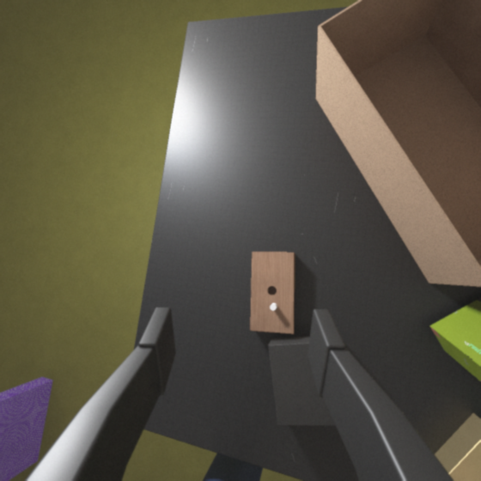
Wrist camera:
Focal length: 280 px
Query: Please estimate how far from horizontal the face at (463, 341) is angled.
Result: 67 degrees.
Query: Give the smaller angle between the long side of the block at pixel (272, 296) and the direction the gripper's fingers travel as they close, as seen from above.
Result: 89 degrees.
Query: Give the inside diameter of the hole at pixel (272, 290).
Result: 1.3 centimetres.
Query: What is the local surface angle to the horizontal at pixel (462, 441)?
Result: 90 degrees.
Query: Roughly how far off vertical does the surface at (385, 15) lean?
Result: 0 degrees.
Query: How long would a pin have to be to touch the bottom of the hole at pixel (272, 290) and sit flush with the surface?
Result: 1.6 centimetres.
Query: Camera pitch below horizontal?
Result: 74 degrees.
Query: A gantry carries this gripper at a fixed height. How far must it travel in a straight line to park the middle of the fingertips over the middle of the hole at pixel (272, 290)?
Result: 2.3 centimetres.
